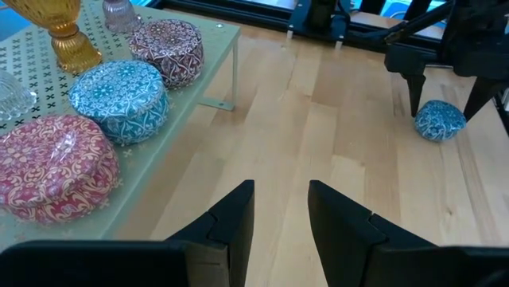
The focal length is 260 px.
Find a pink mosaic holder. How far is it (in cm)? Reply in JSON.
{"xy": [59, 162], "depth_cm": 14.1}
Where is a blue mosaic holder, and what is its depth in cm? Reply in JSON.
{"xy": [117, 95], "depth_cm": 17.5}
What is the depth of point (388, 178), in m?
0.366
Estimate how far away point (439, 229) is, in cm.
32.4
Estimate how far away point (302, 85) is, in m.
0.479
